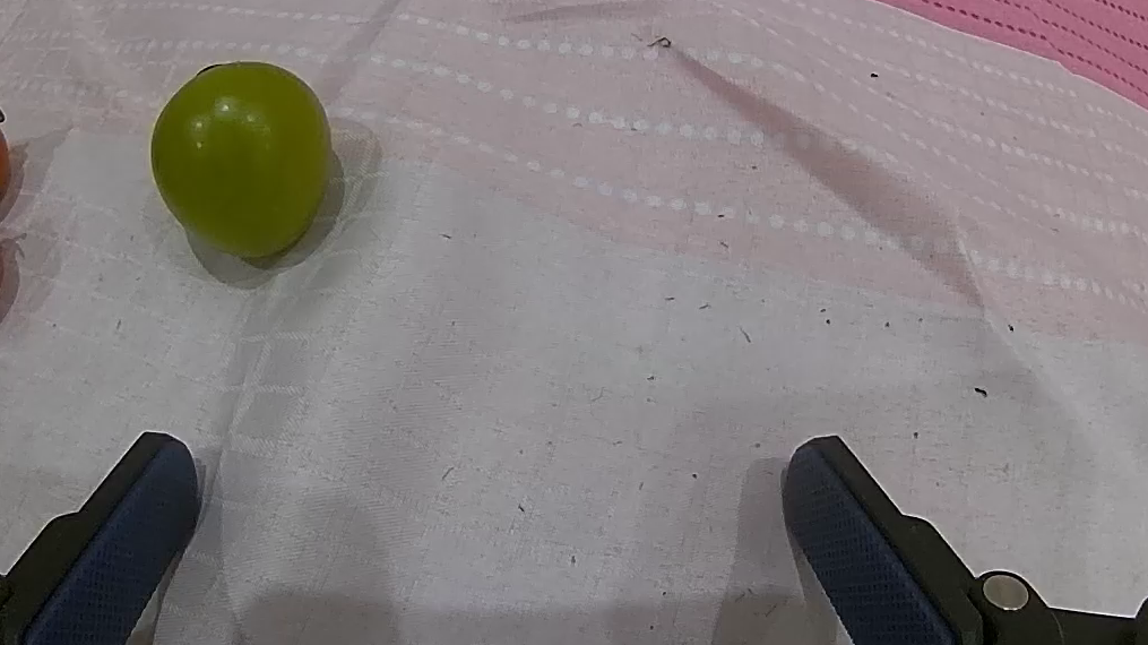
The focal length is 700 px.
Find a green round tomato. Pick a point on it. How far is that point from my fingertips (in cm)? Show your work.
Where the fingertips would meet: at (494, 431), depth ≈ 12.9 cm
Green round tomato: at (244, 138), depth ≈ 11.7 cm
Forward = object depth - fingertip depth = 11.7 - 12.9 = -1.2 cm
Right of the fingertips ≈ -4.4 cm
Down from the fingertips ≈ -5.4 cm
Straight-line distance = √(forward² + right² + down²) = √((-1.2)² + (-4.4)² + (-5.4)²) = 7.1 cm
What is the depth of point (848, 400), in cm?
11.7
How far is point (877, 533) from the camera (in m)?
0.076
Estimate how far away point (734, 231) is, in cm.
13.8
